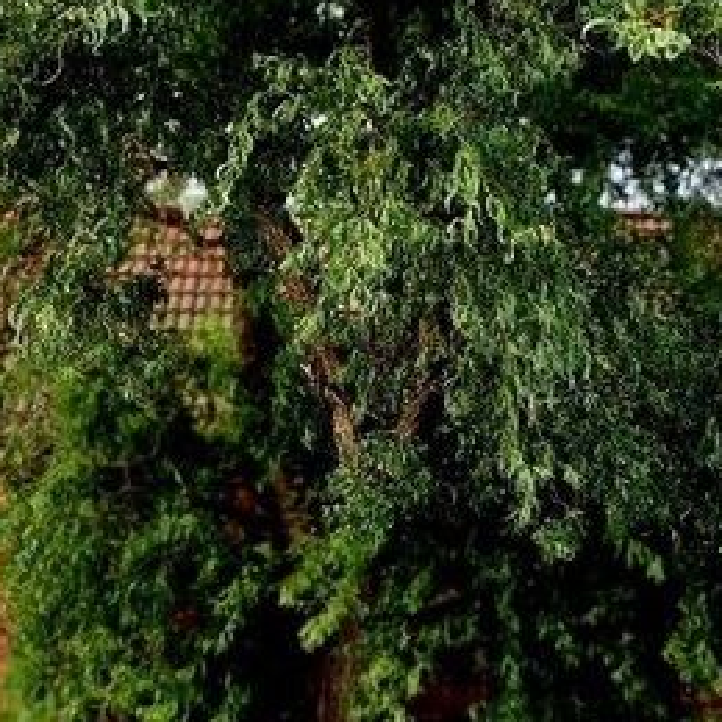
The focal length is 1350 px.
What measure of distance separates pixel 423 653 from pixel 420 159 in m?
2.44

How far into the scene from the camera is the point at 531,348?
4539 millimetres

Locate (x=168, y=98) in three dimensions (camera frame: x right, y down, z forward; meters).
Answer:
(-0.74, -1.01, 5.15)

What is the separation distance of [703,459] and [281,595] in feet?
6.09

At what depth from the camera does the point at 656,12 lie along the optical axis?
4.17 metres

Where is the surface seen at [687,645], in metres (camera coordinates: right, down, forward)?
(1.37, 1.18, 5.79)

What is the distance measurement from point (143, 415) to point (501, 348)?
2465mm

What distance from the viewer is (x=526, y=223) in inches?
176

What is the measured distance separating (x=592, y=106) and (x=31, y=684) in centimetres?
401

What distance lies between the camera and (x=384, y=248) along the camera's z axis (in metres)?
4.19

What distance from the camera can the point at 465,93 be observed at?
182 inches

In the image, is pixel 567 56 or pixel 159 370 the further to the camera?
pixel 159 370

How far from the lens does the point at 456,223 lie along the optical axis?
4325 millimetres

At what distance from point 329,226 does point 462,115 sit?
64 cm

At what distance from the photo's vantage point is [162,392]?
21.6ft

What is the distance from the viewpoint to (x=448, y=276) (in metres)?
4.64

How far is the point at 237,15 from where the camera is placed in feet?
17.9

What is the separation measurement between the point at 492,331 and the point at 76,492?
2.71m

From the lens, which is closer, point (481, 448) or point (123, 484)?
point (481, 448)

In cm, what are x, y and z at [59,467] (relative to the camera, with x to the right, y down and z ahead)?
(-142, 50, 645)
